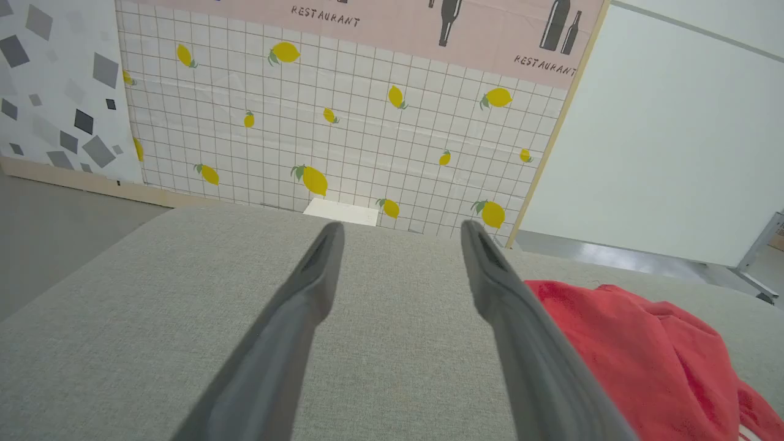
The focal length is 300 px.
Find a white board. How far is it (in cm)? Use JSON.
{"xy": [663, 181], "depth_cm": 112.7}
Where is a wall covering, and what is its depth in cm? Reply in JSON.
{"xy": [369, 103], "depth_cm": 86.5}
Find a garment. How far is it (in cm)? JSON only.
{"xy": [654, 354], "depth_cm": 22.9}
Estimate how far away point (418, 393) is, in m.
0.235
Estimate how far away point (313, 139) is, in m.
0.918
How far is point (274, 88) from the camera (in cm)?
85.5
